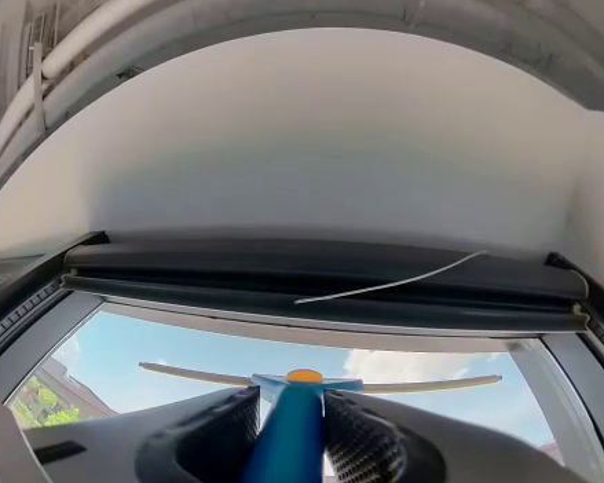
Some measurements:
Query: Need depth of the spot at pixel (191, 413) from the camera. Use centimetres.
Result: 5.1
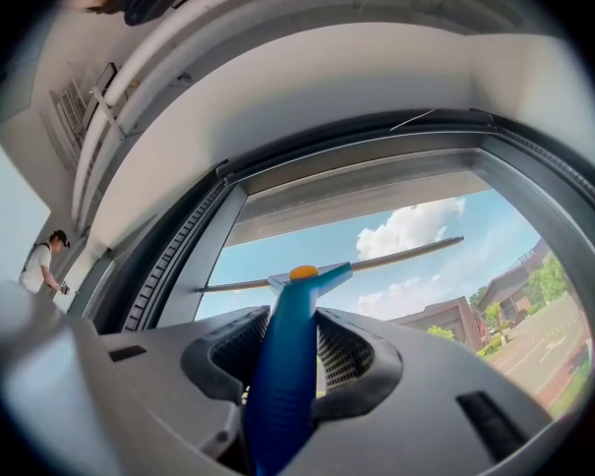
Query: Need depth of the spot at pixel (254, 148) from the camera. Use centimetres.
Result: 37.6
